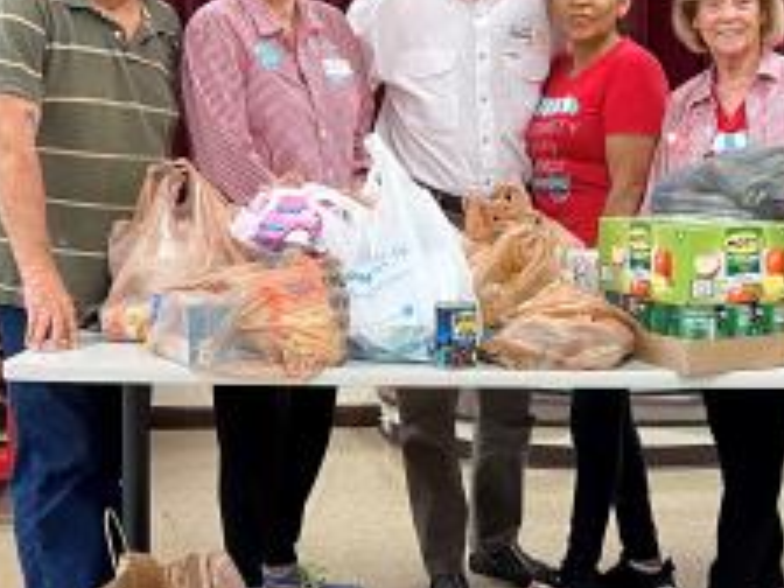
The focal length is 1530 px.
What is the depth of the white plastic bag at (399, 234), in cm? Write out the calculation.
Endpoints: (378, 134), (378, 362)
Actual size ≈ 34.8 cm
Apparent size = 362 − 134 = 228 px
Distance from the camera = focal length × actual size ÷ apparent size = 1530 × 34.8 ÷ 228 = 233.5 cm
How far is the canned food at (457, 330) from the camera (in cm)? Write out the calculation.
Endpoints: (457, 300), (457, 367)
Actual size ≈ 9.9 cm
Apparent size = 367 − 300 = 67 px
Distance from the camera = focal length × actual size ÷ apparent size = 1530 × 9.9 ÷ 67 = 226.1 cm
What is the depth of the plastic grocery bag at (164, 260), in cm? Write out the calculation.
Endpoints: (100, 318), (235, 208)
Actual size ≈ 27.6 cm
Apparent size = √((235 − 100)² + (318 − 208)²) = 174 px
Distance from the camera = focal length × actual size ÷ apparent size = 1530 × 27.6 ÷ 174 = 242.7 cm
